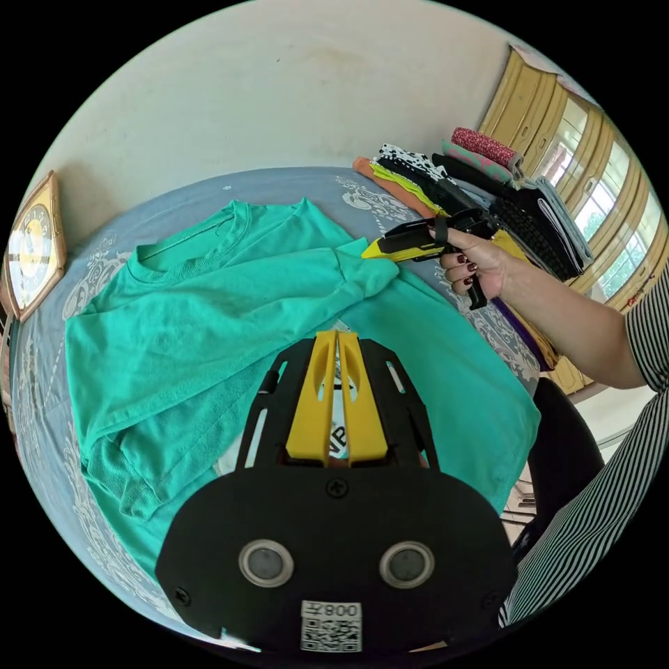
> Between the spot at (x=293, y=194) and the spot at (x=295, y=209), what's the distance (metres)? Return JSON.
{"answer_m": 0.12}
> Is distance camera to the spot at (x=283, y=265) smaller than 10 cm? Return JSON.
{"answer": false}
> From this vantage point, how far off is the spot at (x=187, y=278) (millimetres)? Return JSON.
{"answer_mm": 277}
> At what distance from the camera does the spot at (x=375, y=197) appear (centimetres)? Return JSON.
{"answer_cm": 59}
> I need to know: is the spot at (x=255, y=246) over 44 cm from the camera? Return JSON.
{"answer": false}
